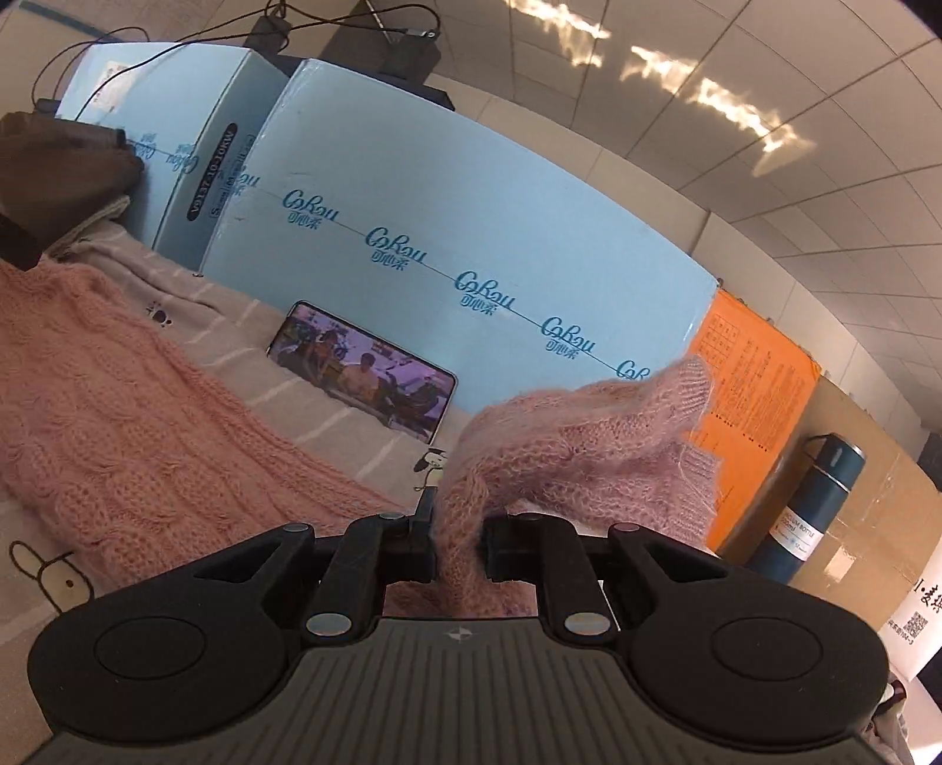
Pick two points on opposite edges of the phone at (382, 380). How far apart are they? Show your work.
Physical size ≈ 16.2 cm
Endpoints: (279, 329), (445, 412)
Apparent size = √((445 − 279)² + (412 − 329)²) = 186 px
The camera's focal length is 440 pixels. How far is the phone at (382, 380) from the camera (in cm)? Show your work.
Depth = focal length × physical size / apparent size = 440 × 16.2 / 186 = 38.3 cm
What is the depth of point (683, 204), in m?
3.50
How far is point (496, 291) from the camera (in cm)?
38.0
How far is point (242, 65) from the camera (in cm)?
32.1
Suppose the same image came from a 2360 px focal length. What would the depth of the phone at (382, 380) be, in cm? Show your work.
Depth = focal length × physical size / apparent size = 2360 × 16.2 / 186 = 205.5 cm
